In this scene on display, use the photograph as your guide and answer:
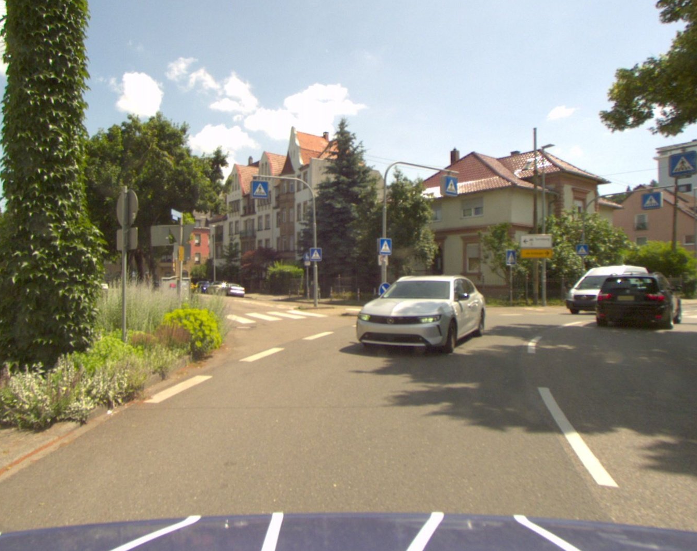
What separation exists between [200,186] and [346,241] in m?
14.6

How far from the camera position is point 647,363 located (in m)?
8.97

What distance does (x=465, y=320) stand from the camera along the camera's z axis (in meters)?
10.2

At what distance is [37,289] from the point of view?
198 inches

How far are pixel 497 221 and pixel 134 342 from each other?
28802mm

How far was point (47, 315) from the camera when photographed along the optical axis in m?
5.13

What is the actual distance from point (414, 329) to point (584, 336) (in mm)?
5879

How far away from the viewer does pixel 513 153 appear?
131 feet

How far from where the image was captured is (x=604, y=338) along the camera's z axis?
12770 millimetres

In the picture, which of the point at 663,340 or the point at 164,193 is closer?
the point at 663,340

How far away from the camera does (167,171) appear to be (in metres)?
26.0

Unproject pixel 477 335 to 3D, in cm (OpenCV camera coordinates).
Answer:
(300, 145, 1197)

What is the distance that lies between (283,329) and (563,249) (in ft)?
76.8

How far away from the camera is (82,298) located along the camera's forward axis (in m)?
5.46

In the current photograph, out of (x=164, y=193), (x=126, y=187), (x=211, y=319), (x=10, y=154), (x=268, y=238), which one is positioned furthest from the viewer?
(x=268, y=238)

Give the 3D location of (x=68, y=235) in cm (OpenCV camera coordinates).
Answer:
(-349, -49, 541)

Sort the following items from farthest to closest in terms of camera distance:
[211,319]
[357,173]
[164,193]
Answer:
[357,173]
[164,193]
[211,319]

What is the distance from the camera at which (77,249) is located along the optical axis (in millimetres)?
5390

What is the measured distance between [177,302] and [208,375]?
2.27 metres

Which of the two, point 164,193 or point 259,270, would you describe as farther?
point 259,270

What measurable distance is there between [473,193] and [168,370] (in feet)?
98.4

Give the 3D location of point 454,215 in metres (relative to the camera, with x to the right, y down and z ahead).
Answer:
(7.09, -4.23, 34.87)

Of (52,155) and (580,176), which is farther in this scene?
(580,176)
